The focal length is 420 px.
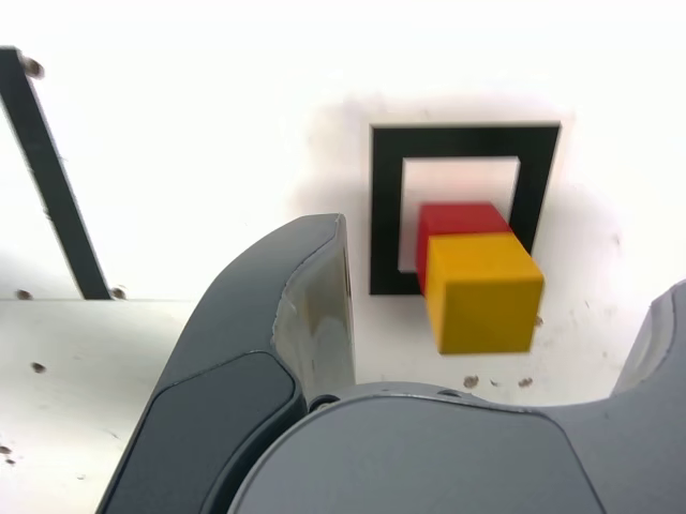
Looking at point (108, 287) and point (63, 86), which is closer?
point (63, 86)

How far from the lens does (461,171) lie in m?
0.227

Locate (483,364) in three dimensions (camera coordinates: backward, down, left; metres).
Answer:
(-0.295, 0.076, -0.102)

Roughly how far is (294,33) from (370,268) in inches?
5.30

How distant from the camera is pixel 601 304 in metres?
0.268

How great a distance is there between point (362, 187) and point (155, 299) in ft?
0.508

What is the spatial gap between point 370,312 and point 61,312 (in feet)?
0.687

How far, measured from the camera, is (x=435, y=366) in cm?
29.7

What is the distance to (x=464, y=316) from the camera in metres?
0.175

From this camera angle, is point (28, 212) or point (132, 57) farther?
point (28, 212)

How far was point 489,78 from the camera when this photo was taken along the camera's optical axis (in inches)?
8.01

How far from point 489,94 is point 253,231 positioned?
148 millimetres

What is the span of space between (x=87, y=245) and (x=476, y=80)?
0.794 ft

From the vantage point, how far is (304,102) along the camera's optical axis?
8.33 inches

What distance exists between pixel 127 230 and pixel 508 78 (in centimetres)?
22.7

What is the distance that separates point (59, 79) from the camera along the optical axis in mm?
209

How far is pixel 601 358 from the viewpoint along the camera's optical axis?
28.9cm

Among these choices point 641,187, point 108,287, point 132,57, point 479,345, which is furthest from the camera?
point 108,287

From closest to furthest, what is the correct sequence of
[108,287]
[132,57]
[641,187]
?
[132,57]
[641,187]
[108,287]

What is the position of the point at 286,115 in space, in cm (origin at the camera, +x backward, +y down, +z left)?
(-21.5, -7.3, 2.7)

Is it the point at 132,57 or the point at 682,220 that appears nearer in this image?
the point at 132,57

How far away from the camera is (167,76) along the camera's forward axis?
8.14 inches

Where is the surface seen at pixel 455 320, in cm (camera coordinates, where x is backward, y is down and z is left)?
(-17.6, 2.7, -4.8)
